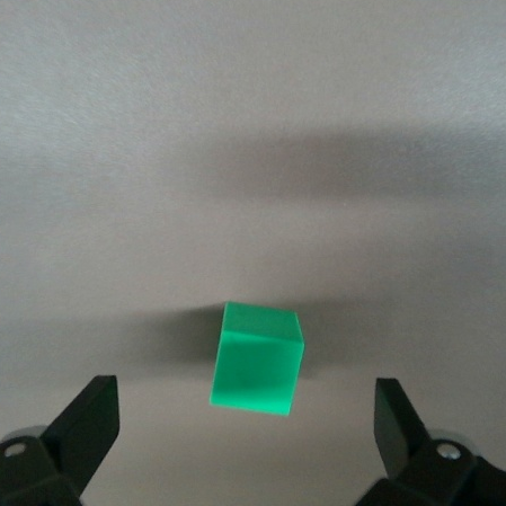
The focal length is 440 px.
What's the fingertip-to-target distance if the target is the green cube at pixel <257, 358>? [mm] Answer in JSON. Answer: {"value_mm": 18}
